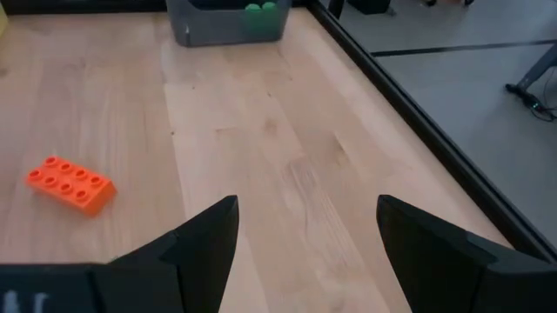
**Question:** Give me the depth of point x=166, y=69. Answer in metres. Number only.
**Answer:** 0.384

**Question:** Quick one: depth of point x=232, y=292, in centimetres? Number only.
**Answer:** 21.9

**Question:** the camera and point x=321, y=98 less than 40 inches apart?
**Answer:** Yes

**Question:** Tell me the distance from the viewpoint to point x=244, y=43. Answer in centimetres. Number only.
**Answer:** 44.7

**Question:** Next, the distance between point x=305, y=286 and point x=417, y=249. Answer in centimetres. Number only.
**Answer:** 17.0

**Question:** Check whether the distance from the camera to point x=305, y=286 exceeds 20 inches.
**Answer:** No

